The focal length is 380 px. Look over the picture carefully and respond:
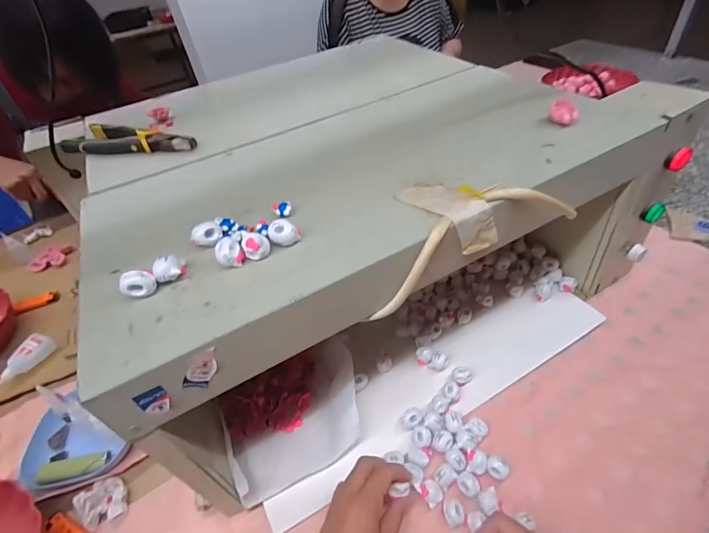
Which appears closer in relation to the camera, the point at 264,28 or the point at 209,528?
the point at 209,528

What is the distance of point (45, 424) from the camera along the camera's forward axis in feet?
1.737

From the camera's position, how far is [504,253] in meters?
0.622

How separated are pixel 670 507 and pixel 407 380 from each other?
298 millimetres

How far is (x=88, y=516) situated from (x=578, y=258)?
0.720 metres

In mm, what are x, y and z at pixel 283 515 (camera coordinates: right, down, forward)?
(-78, 275, 419)

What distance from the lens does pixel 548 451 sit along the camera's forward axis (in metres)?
0.432

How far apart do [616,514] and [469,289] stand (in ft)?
1.055

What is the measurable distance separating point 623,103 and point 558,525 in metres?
0.476

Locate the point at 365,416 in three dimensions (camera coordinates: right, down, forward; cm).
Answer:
(1.5, 19.6, 49.5)

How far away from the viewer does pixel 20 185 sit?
2.868ft

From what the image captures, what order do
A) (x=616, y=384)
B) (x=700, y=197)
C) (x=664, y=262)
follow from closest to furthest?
(x=616, y=384), (x=664, y=262), (x=700, y=197)

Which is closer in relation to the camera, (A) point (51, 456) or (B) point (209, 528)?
(B) point (209, 528)

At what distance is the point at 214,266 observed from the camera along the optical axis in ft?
1.078

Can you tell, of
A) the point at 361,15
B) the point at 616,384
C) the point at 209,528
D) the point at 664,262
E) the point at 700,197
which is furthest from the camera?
the point at 361,15

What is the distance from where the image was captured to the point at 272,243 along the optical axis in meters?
0.335

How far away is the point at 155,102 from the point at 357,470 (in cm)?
67.5

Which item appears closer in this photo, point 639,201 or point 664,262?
point 639,201

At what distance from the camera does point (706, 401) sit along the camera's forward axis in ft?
1.499

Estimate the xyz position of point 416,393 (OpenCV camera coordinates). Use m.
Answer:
(0.083, 0.170, 0.507)

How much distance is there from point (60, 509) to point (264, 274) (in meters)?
0.416

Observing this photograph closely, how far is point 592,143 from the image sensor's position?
0.405 metres

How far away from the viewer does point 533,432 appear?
0.452 metres
